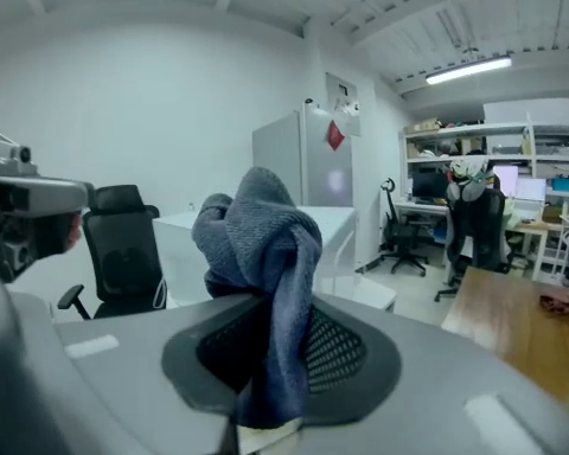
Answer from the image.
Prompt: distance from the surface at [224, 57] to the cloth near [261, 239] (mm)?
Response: 1717 mm

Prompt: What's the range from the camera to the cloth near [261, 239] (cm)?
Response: 8.8 cm

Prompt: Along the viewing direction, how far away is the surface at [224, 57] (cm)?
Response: 102.1 cm

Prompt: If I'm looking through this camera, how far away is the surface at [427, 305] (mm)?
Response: 1333 mm

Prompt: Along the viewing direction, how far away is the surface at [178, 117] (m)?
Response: 1.008 m

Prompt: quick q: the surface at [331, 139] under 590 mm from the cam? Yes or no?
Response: No

